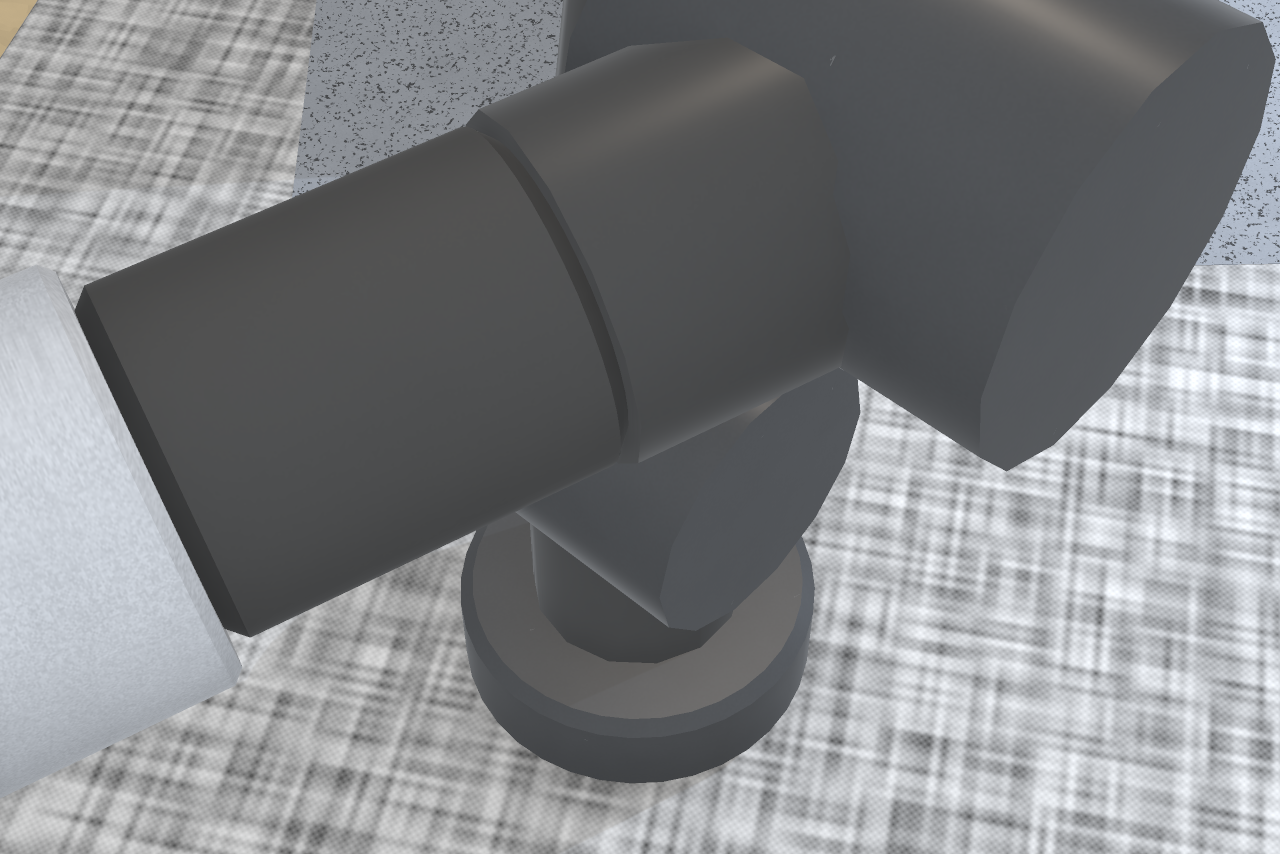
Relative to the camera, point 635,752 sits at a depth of 56.4 centimetres.
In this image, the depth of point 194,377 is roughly 27.5 centimetres.
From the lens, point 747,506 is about 50.2 centimetres away.
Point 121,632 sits 27.0 centimetres from the camera.
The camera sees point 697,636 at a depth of 56.6 centimetres.
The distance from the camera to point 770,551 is 53.3 centimetres.
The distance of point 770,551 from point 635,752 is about 7.8 centimetres.
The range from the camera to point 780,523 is 52.8 centimetres.
